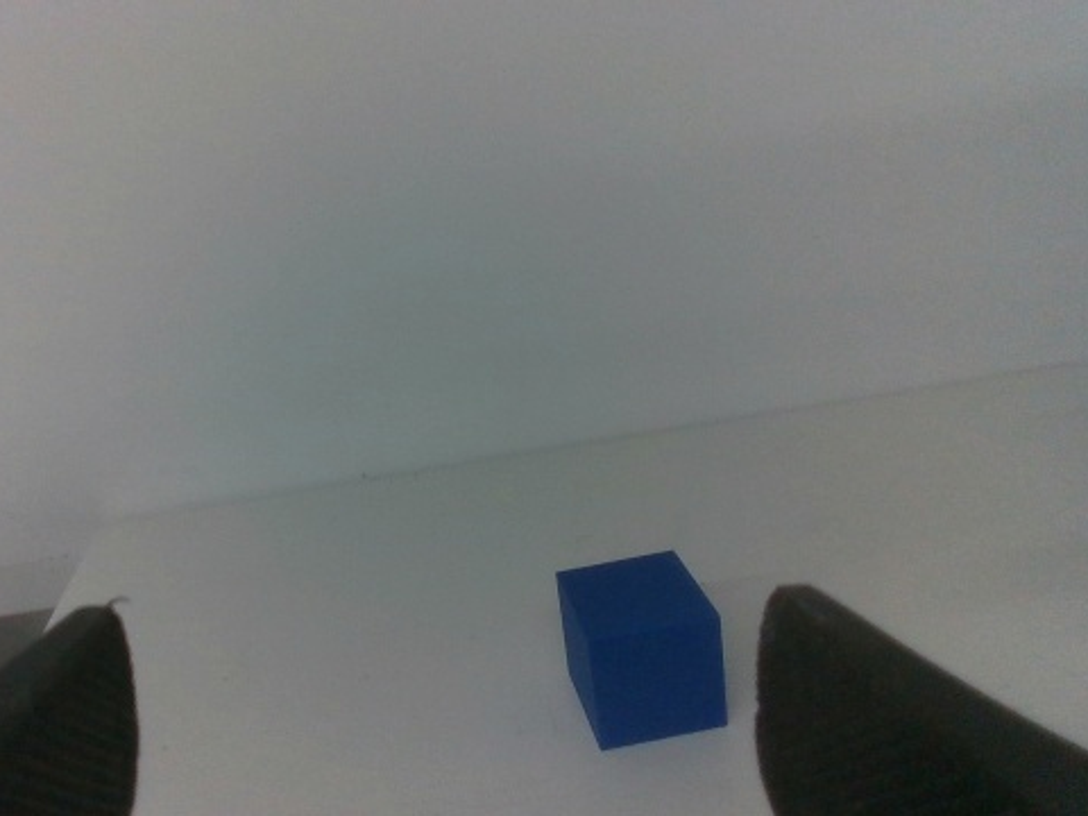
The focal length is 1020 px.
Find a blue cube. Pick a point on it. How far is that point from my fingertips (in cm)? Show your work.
Where the fingertips would meet: at (446, 675), depth ≈ 11.9 cm
Blue cube: at (642, 619), depth ≈ 37.9 cm
Forward = object depth - fingertip depth = 37.9 - 11.9 = 26.0 cm
Right of the fingertips ≈ 8.1 cm
Down from the fingertips ≈ 4.7 cm
Distance = √(forward² + right² + down²) = √(26.0² + 8.1² + 4.7²) = 27.6 cm
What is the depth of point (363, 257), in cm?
60.2
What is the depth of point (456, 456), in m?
0.652
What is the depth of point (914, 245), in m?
0.611
